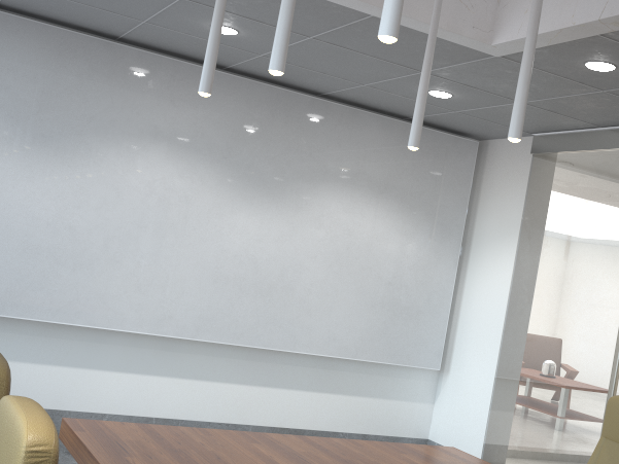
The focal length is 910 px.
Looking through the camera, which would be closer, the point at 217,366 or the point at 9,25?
the point at 9,25

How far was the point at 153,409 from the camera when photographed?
28.0 ft

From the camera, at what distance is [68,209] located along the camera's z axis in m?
7.93

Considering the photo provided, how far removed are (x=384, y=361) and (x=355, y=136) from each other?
2306 mm

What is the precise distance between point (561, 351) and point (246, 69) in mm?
3845

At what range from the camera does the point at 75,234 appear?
7965 millimetres

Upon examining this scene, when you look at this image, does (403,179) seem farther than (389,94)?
Yes

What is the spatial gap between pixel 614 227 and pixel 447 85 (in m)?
1.91

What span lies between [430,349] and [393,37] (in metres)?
6.72

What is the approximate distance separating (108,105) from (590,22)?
4.38m

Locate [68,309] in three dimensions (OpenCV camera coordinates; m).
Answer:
(-2.06, 0.66, 7.96)

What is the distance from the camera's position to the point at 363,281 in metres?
9.14

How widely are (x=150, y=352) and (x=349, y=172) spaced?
2573 mm

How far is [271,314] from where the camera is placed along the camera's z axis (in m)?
8.75

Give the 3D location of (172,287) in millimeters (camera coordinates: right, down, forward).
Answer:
(-1232, 504, 8332)

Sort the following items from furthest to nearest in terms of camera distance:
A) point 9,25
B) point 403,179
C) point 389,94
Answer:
1. point 403,179
2. point 389,94
3. point 9,25

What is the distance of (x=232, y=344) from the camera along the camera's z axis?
28.2 feet

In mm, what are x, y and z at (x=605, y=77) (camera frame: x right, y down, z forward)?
(2099, -1098, 6395)

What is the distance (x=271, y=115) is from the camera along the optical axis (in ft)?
28.4

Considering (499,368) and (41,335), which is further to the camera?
(499,368)

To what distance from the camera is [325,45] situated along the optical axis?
276 inches

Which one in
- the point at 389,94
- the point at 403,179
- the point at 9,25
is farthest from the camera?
the point at 403,179

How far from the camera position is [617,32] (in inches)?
210
